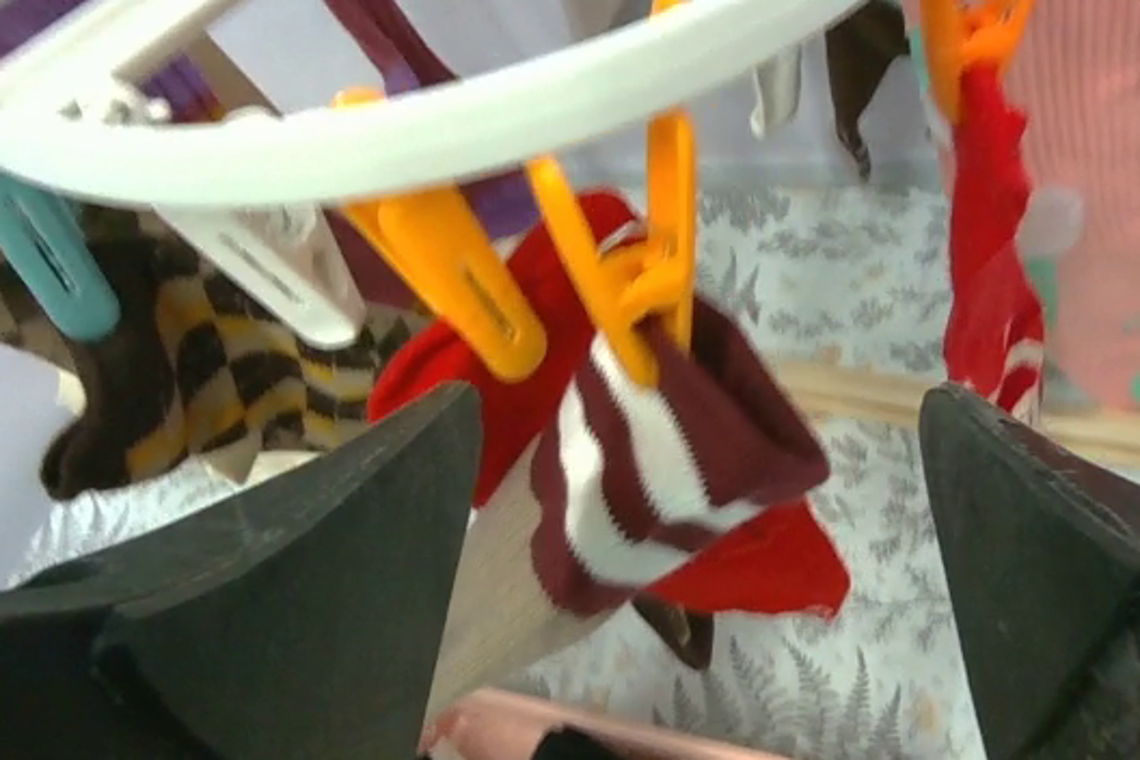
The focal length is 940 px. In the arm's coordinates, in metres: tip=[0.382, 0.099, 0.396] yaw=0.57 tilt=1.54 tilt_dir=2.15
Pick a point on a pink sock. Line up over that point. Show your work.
Pink sock: at (1119, 128)
Where the gripper would land: below the image
Offset right in the image ≈ 0.105 m
Offset up in the image ≈ 0.167 m
Image right, in the arm's axes = (cos(yaw), sin(yaw)) = (cos(0.57), sin(0.57)) = (0.842, 0.540)
Image up, in the arm's axes = (-sin(yaw), cos(yaw)) = (-0.540, 0.842)
Move = offset right × image right + offset up × image up = 0.105 × (0.842, 0.540) + 0.167 × (-0.540, 0.842) = (-0.002, 0.197) m
Goal = tip + move = (0.382, 0.099) + (-0.002, 0.197) = (0.380, 0.296) m
Distance to move = √((-0.002)² + 0.197²) = 0.197 m
Already lined up (within 0.02 m)? 0.197 ≥ 0.02, so no
